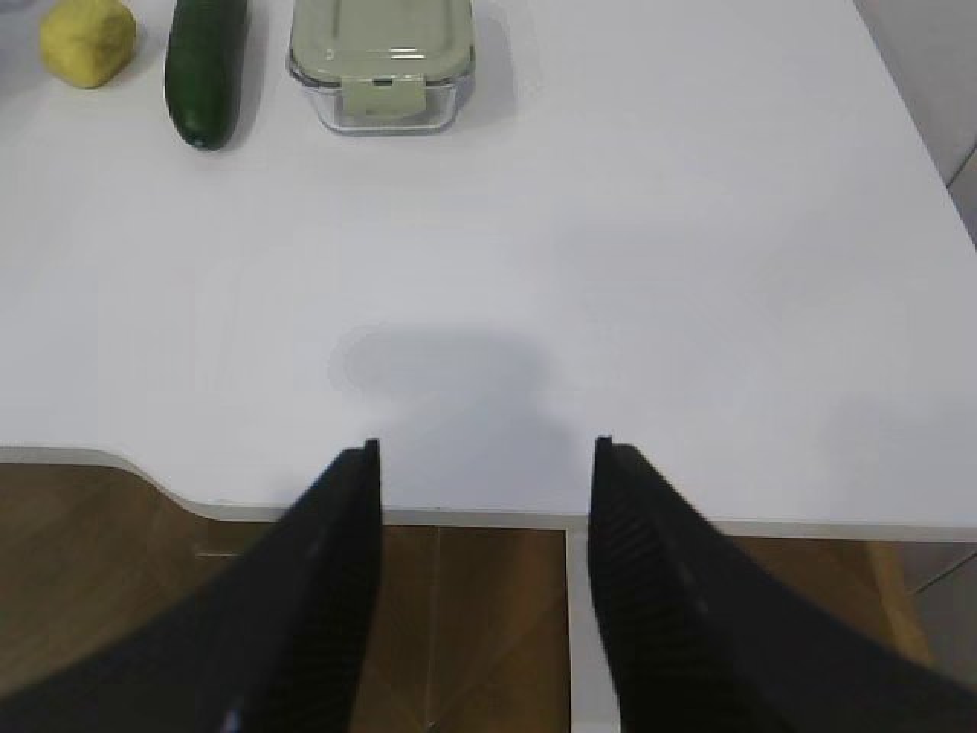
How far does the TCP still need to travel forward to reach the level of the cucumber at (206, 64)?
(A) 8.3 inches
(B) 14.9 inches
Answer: (B)
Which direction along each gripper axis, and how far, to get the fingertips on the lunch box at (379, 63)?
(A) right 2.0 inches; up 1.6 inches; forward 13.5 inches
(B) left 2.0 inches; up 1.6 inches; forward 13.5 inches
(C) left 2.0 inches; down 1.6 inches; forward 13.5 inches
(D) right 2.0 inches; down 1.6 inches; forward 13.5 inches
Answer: (B)
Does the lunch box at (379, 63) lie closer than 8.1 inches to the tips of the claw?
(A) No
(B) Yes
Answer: (A)
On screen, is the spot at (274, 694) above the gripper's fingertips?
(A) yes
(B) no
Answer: (B)
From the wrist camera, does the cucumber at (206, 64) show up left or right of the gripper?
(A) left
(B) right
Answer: (A)
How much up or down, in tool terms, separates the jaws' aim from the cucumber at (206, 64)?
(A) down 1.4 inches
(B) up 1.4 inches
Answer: (B)
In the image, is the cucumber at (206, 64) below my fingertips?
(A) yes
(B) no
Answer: (B)
